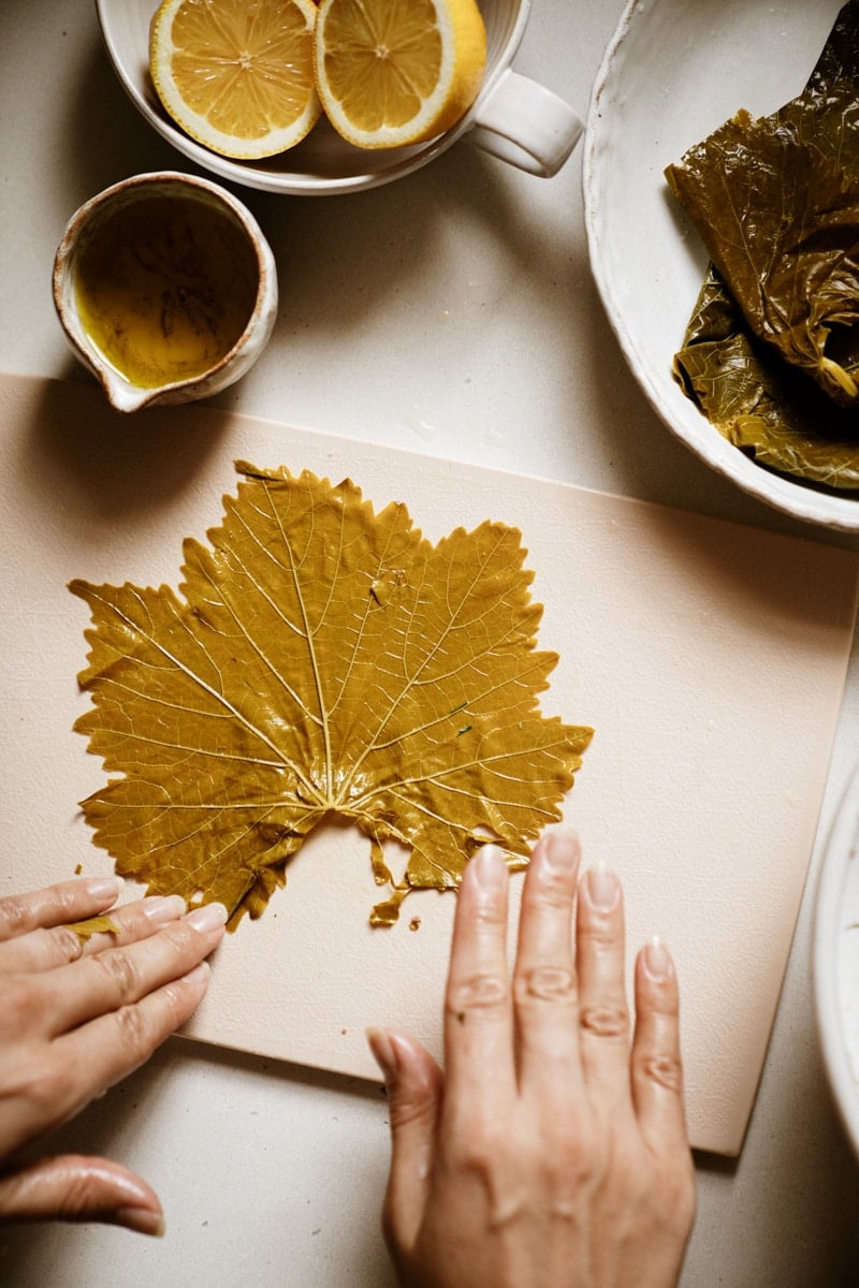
> please estimate depth for the wrinkled brined leaf near (321, 698)
Measure in centimetres. Just the number.
40.5
> If I'm looking through this camera, how far away is the mug handle (centimetres)? Just the number.
38.1
> Find the depth of the small ceramic pitcher. Measure in centimetres. Just the number.
40.5
> From where this photo was taken, how far away is the surface at (580, 1094) (centimetres)? Just the number.
36.1
